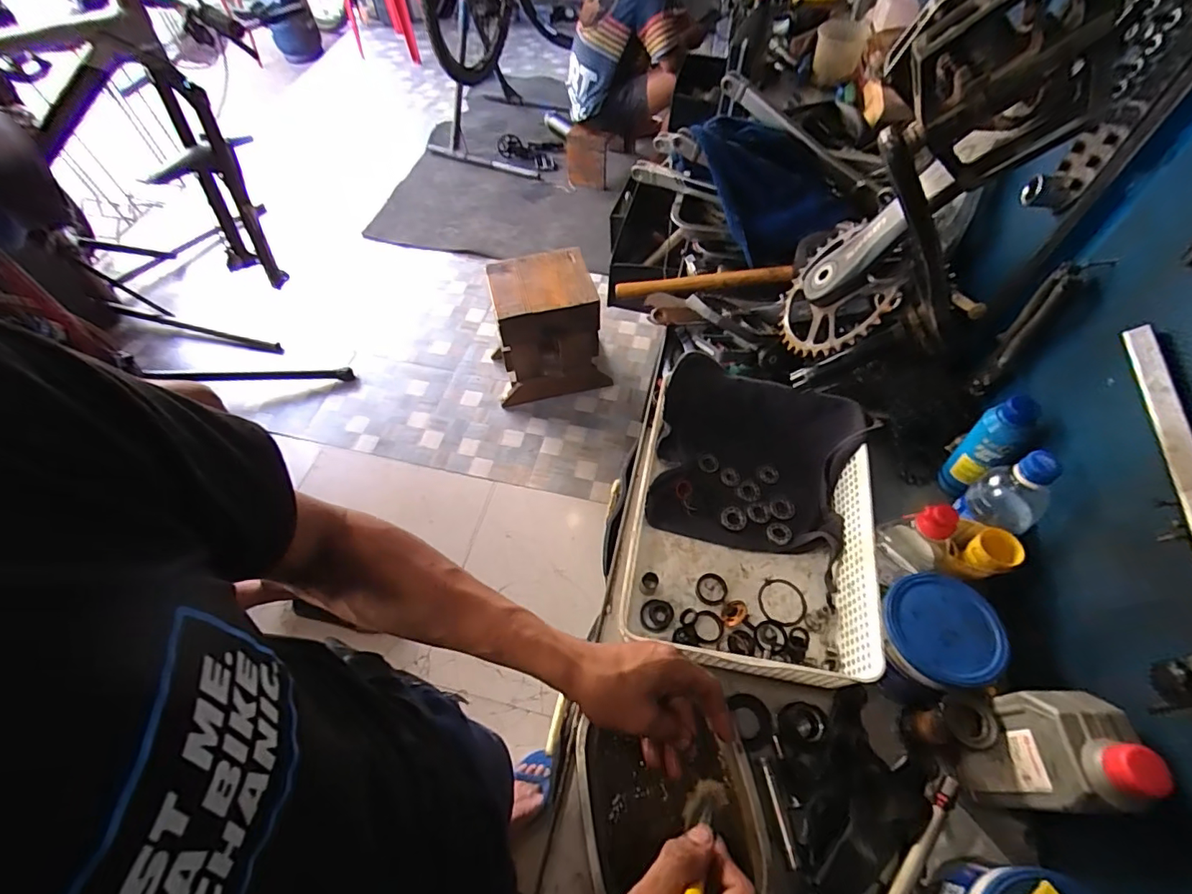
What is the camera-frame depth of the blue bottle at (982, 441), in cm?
60.2
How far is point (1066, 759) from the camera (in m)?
0.40
